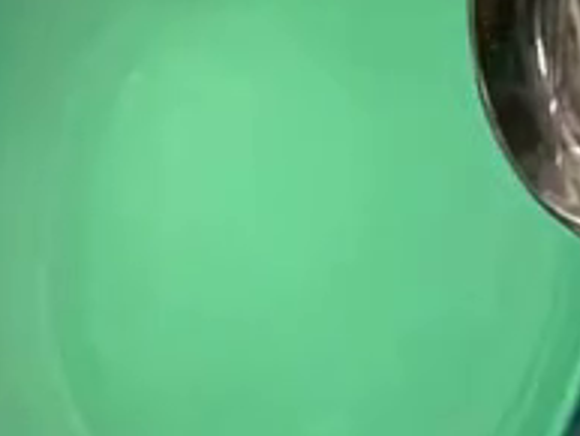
Give me the range from the camera to pixel 338,338. (Unit: metres) Digits only. Answer: 0.262
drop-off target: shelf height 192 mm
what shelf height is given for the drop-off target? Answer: The shelf height is 192 mm.
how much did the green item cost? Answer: Can't tell its price from a photo.
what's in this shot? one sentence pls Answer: A smooth green surface with faint curved edges, like a plate or bowl, fills most of the view, with part of a shiny, curved metallic object at the upper right.
